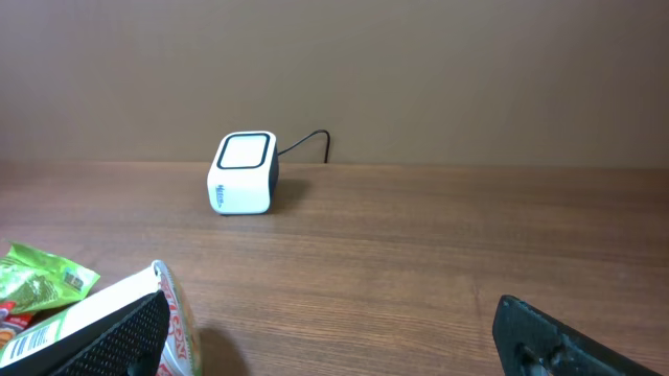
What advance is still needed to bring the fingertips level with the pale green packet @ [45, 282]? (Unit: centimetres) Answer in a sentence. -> It's 19.0 centimeters.
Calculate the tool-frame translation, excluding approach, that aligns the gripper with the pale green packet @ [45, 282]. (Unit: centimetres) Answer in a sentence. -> It's 28.5 centimeters to the left and 15.4 centimeters down.
